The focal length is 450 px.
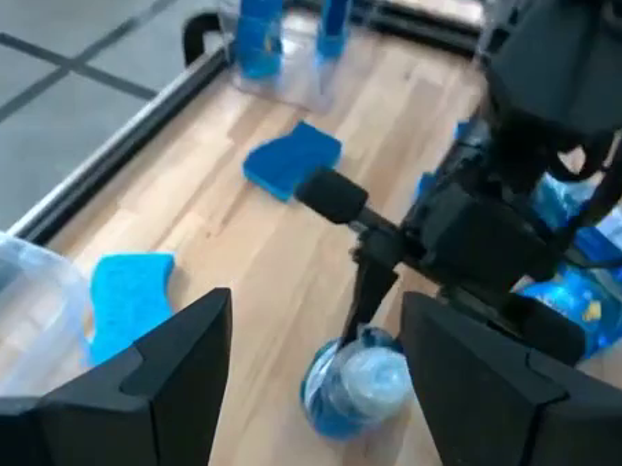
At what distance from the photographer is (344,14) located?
0.62 m

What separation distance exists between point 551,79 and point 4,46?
258.2cm

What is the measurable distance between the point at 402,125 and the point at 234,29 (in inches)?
9.44

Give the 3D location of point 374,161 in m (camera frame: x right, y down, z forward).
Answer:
(0.074, -0.084, 0.528)

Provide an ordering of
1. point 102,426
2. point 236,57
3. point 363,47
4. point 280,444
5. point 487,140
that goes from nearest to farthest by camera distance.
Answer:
point 102,426
point 487,140
point 280,444
point 236,57
point 363,47

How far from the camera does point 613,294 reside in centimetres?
38.4

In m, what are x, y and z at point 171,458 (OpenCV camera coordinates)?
(-0.020, 0.032, 0.062)

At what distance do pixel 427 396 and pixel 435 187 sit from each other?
0.19 metres

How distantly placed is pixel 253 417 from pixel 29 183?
1.61 metres

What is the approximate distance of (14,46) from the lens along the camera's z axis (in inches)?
81.50

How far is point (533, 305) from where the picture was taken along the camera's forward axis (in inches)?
10.21

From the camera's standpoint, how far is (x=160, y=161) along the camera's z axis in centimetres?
49.5

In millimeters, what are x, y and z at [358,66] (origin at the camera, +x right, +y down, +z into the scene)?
(67, -239, 647)

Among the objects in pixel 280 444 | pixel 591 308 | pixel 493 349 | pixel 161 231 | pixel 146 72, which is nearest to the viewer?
pixel 493 349

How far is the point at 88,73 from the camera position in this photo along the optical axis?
1.99m

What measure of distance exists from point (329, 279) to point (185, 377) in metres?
0.36

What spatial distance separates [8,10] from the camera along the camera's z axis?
224.0 centimetres

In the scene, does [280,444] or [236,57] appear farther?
[236,57]

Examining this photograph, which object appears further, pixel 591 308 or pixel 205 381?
pixel 591 308

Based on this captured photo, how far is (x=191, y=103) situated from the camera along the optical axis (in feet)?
1.84

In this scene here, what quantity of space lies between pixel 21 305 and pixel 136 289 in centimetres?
10.5

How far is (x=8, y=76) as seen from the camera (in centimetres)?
192.8

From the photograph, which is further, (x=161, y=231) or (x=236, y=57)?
(x=236, y=57)
